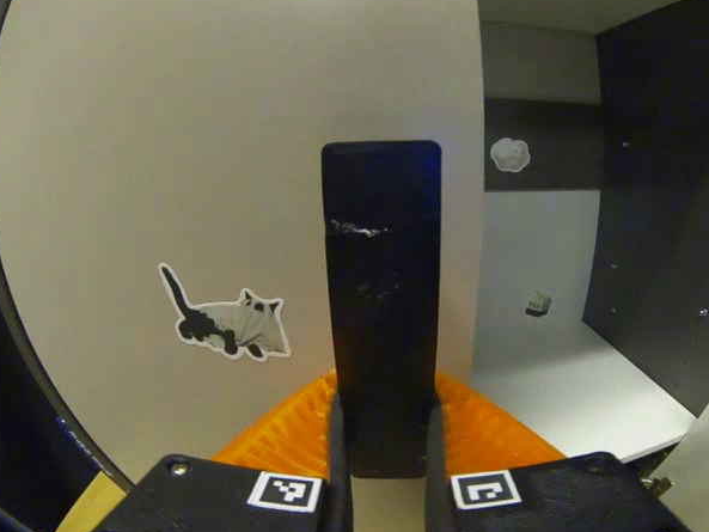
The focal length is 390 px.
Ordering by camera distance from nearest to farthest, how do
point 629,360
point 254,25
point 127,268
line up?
1. point 254,25
2. point 127,268
3. point 629,360

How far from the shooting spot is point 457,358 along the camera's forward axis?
0.150m

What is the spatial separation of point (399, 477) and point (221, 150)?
15.7 cm

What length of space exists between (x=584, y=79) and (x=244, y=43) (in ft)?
1.451

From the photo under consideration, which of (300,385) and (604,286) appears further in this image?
(604,286)

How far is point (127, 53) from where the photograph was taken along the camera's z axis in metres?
0.111

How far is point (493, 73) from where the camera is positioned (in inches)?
14.56

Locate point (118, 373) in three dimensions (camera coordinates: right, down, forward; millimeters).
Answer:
(-125, 70, 170)

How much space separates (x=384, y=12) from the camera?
0.332ft

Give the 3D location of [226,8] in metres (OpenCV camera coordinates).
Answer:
(-0.050, -0.103, 0.104)

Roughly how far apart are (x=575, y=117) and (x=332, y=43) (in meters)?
0.406

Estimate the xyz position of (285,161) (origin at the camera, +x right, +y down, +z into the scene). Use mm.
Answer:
(-24, -39, 124)

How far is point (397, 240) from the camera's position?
9.2cm

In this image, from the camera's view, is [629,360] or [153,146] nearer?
[153,146]

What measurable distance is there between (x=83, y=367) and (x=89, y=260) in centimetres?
8.4

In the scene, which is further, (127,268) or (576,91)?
(576,91)

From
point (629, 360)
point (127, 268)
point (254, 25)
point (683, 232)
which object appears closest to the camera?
point (254, 25)

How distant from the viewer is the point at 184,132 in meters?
0.122

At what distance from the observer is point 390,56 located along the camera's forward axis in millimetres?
107

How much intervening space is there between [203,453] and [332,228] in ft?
0.633

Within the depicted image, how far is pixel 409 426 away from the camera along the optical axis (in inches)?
4.65

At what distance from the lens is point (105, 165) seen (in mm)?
128

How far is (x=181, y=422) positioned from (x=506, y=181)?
419 millimetres
